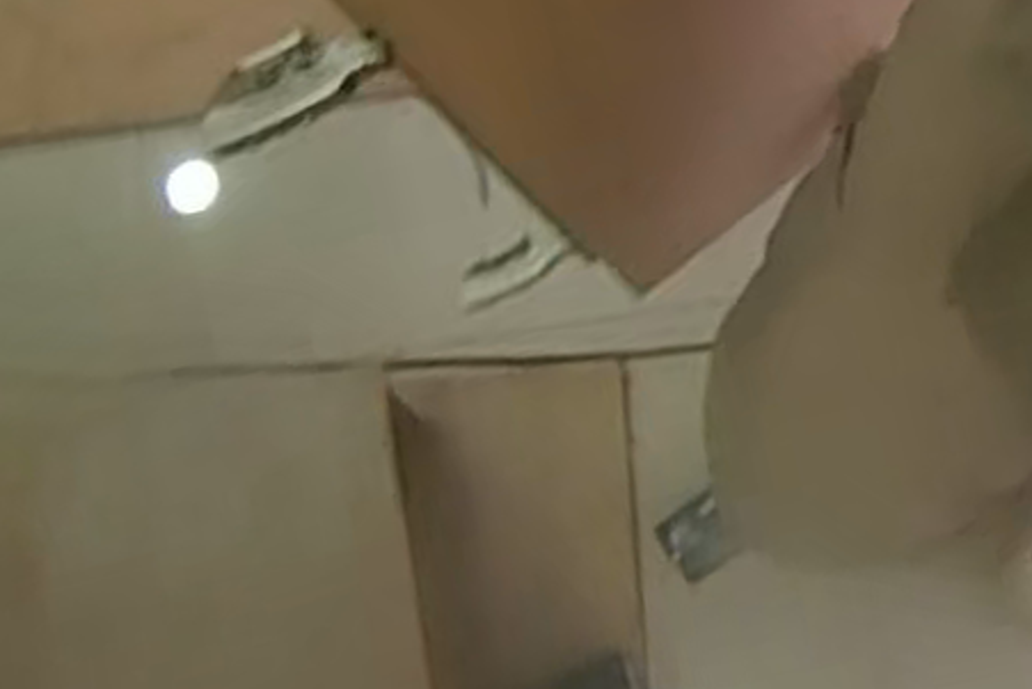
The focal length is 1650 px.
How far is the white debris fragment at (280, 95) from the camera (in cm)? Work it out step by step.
Edge pixels: (196, 142), (380, 43)
Real size ≈ 8.5 cm
Apparent size = √((380 − 196)² + (142 − 43)²) = 209 px
Distance from the camera = focal length × real size ÷ apparent size = 1650 × 8.5 ÷ 209 = 67.1 cm
